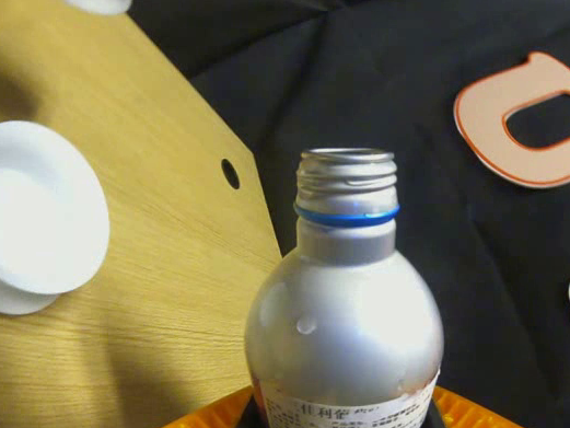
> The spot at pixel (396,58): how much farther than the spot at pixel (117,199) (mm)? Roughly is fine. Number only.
296
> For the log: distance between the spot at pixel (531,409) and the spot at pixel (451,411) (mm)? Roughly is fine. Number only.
415
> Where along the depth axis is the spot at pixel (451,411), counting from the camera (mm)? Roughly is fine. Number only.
96
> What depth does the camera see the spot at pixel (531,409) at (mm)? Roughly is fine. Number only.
319
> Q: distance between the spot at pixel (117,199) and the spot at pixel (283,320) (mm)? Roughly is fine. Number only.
320
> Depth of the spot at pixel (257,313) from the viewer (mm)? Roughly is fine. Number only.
94
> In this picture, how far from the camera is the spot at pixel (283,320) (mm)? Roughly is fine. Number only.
86
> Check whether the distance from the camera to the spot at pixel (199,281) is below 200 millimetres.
nope
